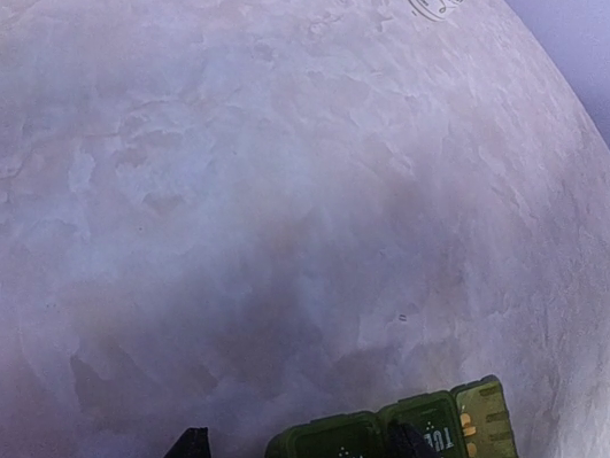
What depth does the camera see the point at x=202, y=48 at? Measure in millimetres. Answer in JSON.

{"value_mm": 147}

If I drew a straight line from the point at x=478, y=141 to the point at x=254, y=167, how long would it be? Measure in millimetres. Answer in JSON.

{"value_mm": 146}

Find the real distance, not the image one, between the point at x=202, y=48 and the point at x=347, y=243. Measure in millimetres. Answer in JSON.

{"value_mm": 95}

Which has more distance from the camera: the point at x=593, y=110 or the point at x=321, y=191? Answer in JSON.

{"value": "point at x=593, y=110"}

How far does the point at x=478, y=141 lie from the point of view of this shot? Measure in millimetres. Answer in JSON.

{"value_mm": 218}

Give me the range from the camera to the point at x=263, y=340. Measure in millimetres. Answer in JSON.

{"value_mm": 115}

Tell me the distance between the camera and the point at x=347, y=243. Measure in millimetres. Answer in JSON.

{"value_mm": 143}

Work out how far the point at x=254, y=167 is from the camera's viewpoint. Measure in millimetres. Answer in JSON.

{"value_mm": 137}

